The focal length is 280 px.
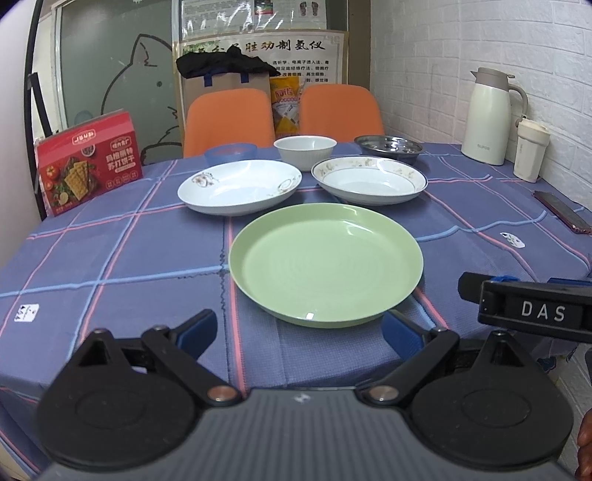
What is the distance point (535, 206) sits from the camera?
37.9 cm

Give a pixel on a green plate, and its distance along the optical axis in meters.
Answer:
(325, 263), 0.264 meters

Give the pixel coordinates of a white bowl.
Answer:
(305, 150)

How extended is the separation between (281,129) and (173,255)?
1.199m

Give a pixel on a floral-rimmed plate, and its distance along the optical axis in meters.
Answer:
[369, 179], 0.439 meters

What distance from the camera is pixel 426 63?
0.844 meters

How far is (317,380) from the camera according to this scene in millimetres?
160

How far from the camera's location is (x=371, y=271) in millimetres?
252

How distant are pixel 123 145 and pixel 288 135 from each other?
0.995 m

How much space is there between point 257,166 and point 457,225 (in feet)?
1.044

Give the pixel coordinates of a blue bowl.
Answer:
[231,152]

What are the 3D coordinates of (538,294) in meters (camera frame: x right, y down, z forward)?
(0.099, 0.021, 0.085)

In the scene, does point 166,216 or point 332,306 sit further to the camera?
point 166,216

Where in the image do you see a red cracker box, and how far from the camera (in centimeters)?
(88,162), 40.2 centimeters

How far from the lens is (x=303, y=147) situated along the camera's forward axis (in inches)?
20.57

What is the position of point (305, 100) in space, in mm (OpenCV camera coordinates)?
(-3, -582, 994)

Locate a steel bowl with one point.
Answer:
(388, 147)

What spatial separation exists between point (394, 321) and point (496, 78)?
700 mm

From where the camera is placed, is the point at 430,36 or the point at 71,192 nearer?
the point at 71,192

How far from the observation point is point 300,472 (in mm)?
37

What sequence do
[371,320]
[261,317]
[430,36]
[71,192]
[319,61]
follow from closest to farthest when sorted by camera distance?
[371,320]
[261,317]
[71,192]
[430,36]
[319,61]

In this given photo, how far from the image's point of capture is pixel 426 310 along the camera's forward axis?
21.0cm

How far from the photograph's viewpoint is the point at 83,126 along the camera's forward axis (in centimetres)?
38.8
